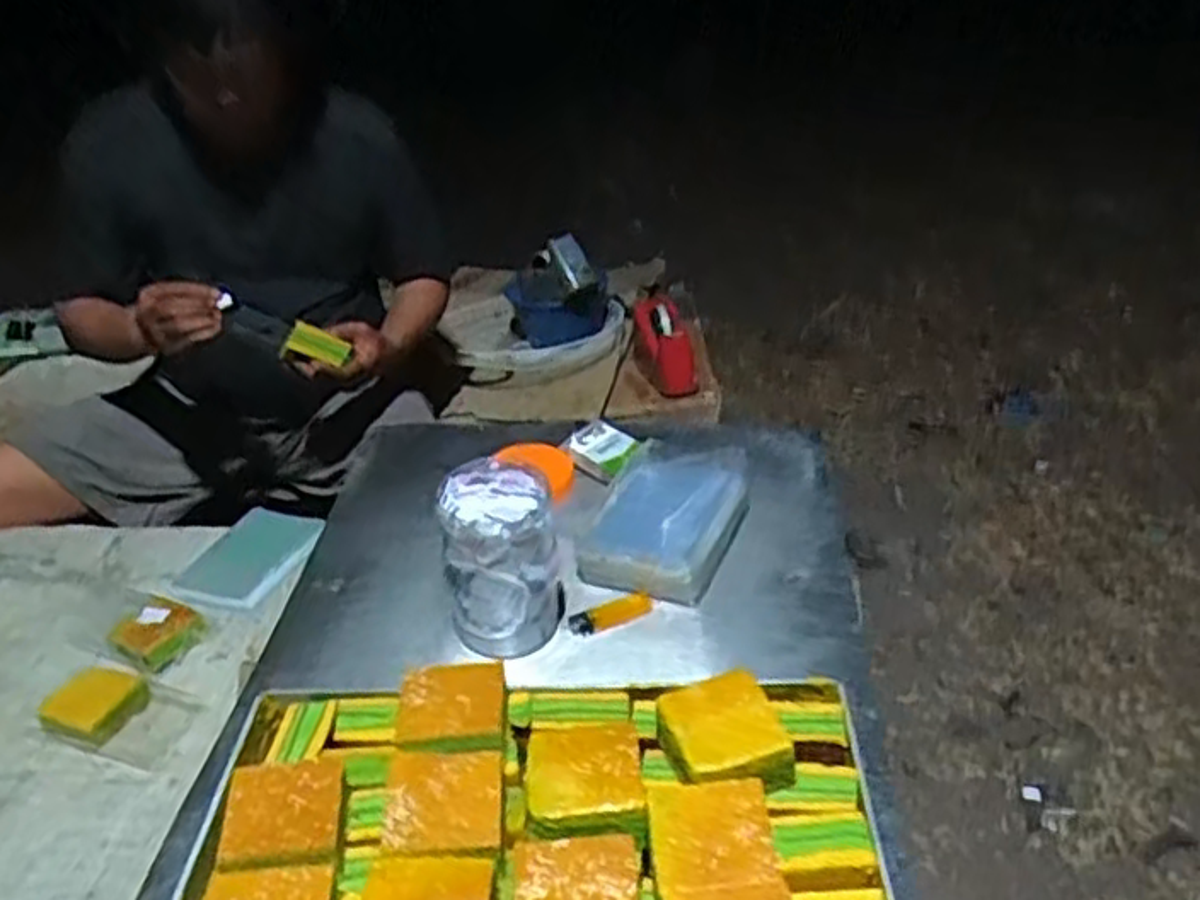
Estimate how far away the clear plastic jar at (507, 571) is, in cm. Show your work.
Endpoints: (487, 458), (515, 659)
Physical size ≈ 18.1 cm
Size in pixels = √((515 - 487)² + (659 - 458)²) = 203 px
Focal length ≈ 1020 px
Depth = focal length · physical size / size in pixels = 1020 · 18.1 / 203 = 90.9 cm
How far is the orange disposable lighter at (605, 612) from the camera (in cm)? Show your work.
Endpoints: (568, 628), (653, 600)
Physical size ≈ 8.3 cm
Size in pixels = √((653 - 568)² + (628 - 600)²) = 89 px
Depth = focal length · physical size / size in pixels = 1020 · 8.3 / 89 = 95.1 cm
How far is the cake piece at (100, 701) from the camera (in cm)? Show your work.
Endpoints: (58, 734), (132, 671)
Physical size ≈ 9.6 cm
Size in pixels = √((132 - 58)² + (734 - 671)²) = 97 px
Depth = focal length · physical size / size in pixels = 1020 · 9.6 / 97 = 100.9 cm
